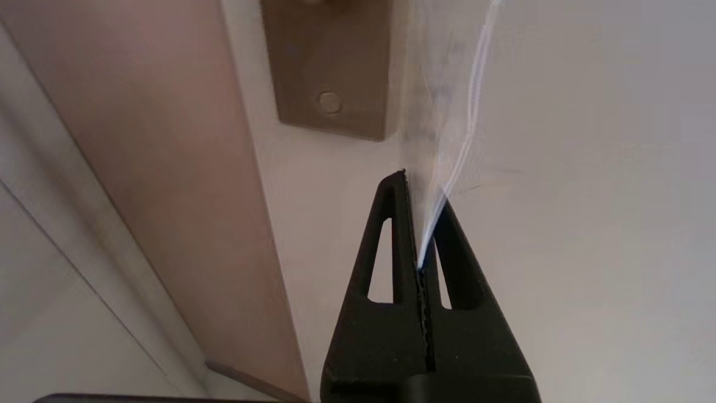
What's the z-distance of pixel [84, 240] from the camera?
A) 19 in
B) 37 in
C) 70 in
A
Say which is nearer to the lens: pixel [189, 121] or pixel [350, 122].
A) pixel [189, 121]
B) pixel [350, 122]
B
How far back from the lens is pixel [136, 192]?
A) 45 in
B) 98 in
C) 21 in
D) 9 in
C
How much distance separates the camera from pixel [59, 348]?
A) 19 in
B) 3 in
C) 11 in
D) 6 in
A
Report the depth value at pixel [506, 219].
A) 1 in
B) 5 in
C) 10 in
D) 3 in
C
What's the depth of pixel [46, 258] in this frame?
A) 18 in
B) 27 in
A
